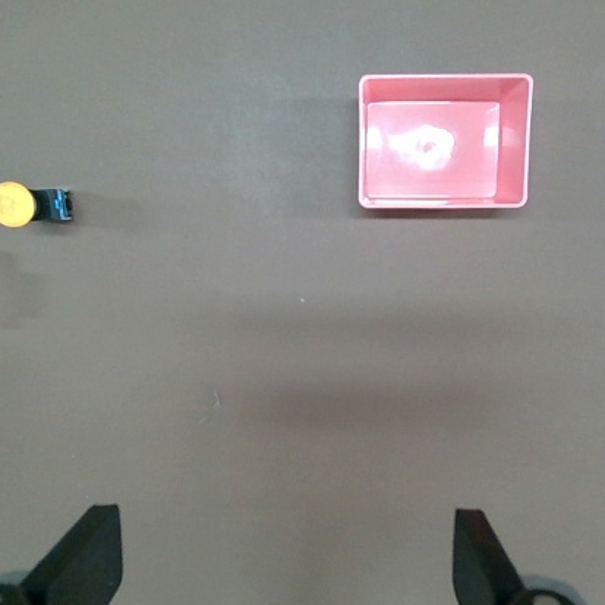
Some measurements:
Q1. Is the tool tip left of the yellow-orange mushroom-capped push-button at [15, 205]? True or false?
A1. False.

Q2. Report the depth value at the yellow-orange mushroom-capped push-button at [15, 205]. [millimeters]
A2. 486

